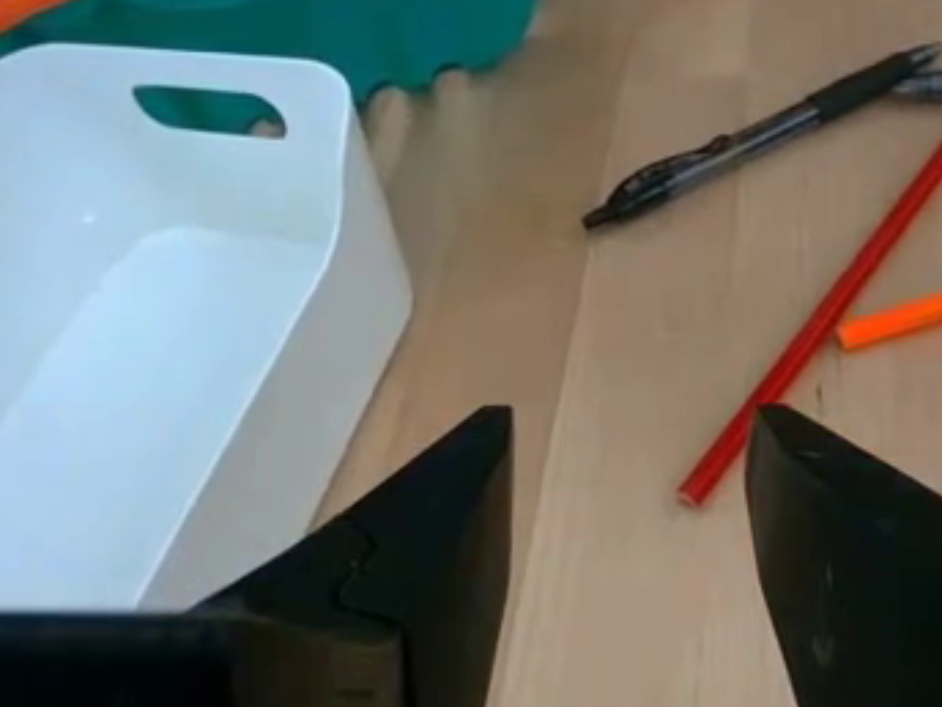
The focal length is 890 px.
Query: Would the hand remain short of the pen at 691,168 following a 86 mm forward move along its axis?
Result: yep
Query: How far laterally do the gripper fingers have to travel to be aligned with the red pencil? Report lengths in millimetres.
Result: That's 61 mm right.
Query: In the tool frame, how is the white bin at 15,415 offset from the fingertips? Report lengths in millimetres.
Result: The gripper should go 188 mm left, 82 mm down and 161 mm forward.
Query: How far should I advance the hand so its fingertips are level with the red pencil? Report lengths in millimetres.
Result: Around 135 mm to go.
